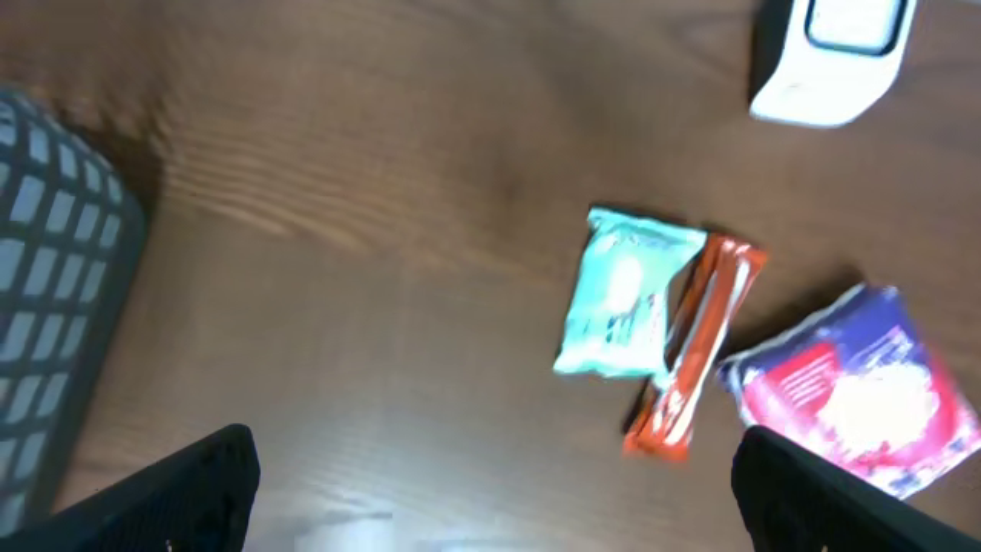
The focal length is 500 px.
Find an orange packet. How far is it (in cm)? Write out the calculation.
Position in the image: (730, 262)
Edge pixels: (653, 454), (739, 239)
Size in pixels = √((739 - 653)² + (454 - 239)²) = 232 px
Physical size ≈ 17.2 cm
Distance from the camera = focal length × physical size / size in pixels = 500 × 17.2 / 232 = 37.1 cm
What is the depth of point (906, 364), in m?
0.326
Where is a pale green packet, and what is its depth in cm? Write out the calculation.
Position in the image: (641, 250)
Edge pixels: (613, 376), (649, 218)
Size in pixels = √((649 - 613)² + (376 - 218)²) = 162 px
Physical size ≈ 12.1 cm
Distance from the camera = focal length × physical size / size in pixels = 500 × 12.1 / 162 = 37.3 cm
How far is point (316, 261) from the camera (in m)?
0.380
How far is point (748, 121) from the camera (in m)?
0.419
